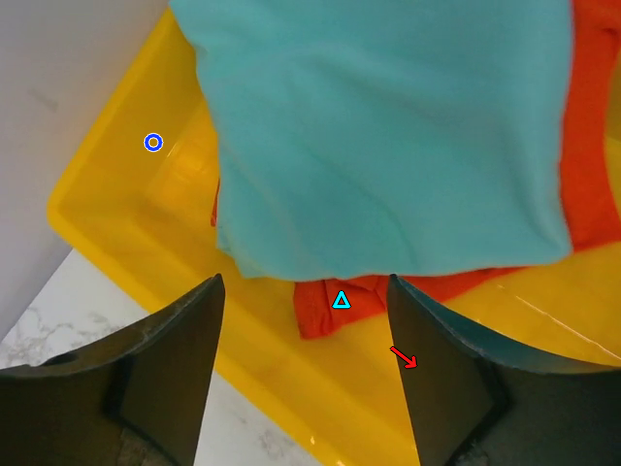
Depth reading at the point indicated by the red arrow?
about 11.1 centimeters
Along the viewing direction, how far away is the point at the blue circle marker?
about 27.8 centimeters
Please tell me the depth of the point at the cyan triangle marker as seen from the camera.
about 22.8 centimeters
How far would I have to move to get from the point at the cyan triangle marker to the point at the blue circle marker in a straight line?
about 17.8 centimeters
